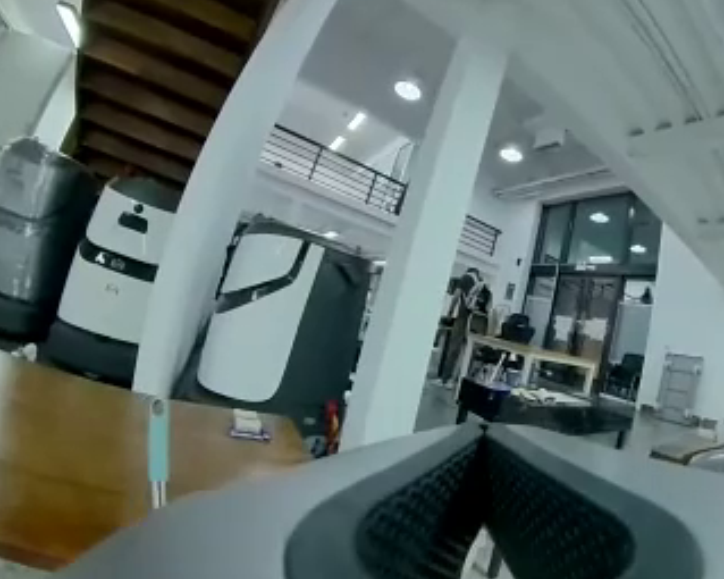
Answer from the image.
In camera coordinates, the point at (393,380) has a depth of 135 centimetres.
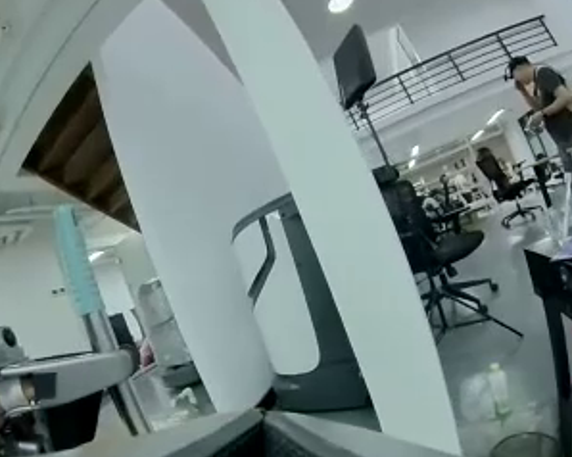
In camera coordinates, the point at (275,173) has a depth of 314 centimetres.
